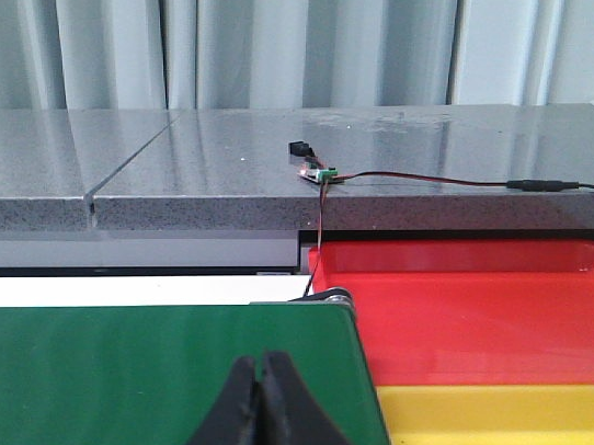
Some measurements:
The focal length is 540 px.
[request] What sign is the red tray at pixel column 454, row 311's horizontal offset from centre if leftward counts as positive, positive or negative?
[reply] Negative.
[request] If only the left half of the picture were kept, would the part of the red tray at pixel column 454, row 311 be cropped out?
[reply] Yes.
